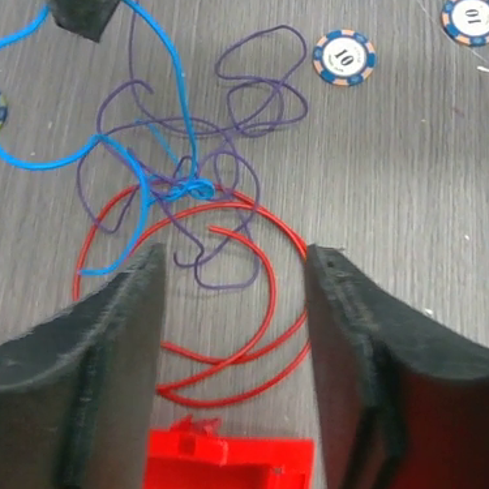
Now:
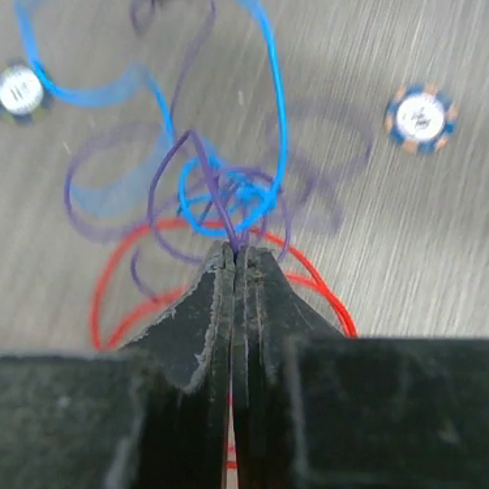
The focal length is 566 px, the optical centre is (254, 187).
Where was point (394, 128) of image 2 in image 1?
[323, 70]
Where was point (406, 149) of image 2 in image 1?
[338, 85]
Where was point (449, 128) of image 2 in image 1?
[371, 59]
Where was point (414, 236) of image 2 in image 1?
[361, 159]
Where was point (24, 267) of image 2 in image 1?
[18, 268]
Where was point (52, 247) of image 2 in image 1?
[40, 244]
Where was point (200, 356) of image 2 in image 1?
on the gripper
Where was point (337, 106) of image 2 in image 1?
[269, 62]
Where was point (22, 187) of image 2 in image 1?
out of view
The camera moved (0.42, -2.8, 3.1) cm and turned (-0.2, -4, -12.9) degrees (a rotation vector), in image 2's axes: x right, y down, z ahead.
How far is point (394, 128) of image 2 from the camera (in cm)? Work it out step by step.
Match in image 1: (323, 70)
Lens distortion: small
Corrected for the turn = (323, 70) rotated by (0.2, 4, 12.9) degrees = (388, 90)
Parallax in y = 90 - 128 = -38 px
Pixels from centre = 90 - 187 = -97 px
Depth = (focal length * move down - pixels from centre * move ahead) / parallax = (566 * (-2.8) - (-97) * 3.1) / (-38) = (-1584.8 - (-300.7)) / (-38) = -1284.1 / (-38) = 33.8 cm
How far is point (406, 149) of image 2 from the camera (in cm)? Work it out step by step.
Match in image 1: (338, 85)
Lens distortion: small
Corrected for the turn = (338, 85) rotated by (0.2, 4, 12.9) degrees = (400, 108)
Parallax in y = 108 - 149 = -41 px
Pixels from centre = 108 - 187 = -79 px
Depth = (focal length * move down - pixels from centre * move ahead) / parallax = (566 * (-2.8) - (-79) * 3.1) / (-41) = (-1584.8 - (-244.9)) / (-41) = -1339.9 / (-41) = 32.7 cm
